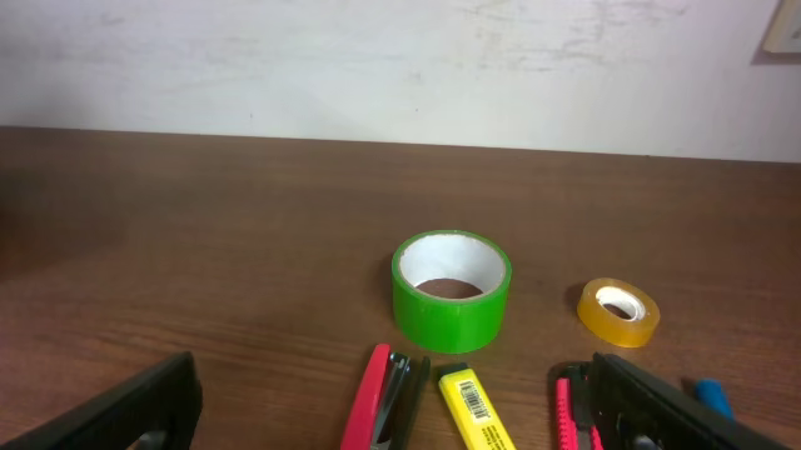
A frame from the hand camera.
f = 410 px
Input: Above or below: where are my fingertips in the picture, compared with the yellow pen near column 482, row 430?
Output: In the picture, the fingertips are above the yellow pen near column 482, row 430.
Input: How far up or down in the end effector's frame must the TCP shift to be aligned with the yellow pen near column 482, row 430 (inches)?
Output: The up/down offset of the yellow pen near column 482, row 430 from the tool axis, in the gripper frame, is 5.2 in down.
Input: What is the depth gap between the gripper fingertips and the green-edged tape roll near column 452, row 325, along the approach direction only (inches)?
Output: 6.0 in from the fingertips.
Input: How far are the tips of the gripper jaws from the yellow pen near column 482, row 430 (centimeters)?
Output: That's about 16.8 cm.
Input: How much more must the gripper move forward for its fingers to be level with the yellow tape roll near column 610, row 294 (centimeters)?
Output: Around 20.1 cm forward.
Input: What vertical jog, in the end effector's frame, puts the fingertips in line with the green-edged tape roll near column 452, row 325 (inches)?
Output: Move 4.3 in down.
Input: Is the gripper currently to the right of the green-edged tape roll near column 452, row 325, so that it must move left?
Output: nope
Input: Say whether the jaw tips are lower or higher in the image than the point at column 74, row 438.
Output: The jaw tips are higher in the image.
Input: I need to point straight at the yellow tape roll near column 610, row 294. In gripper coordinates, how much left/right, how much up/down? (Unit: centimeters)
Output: The gripper should go 17.0 cm to the right and 11.5 cm down.
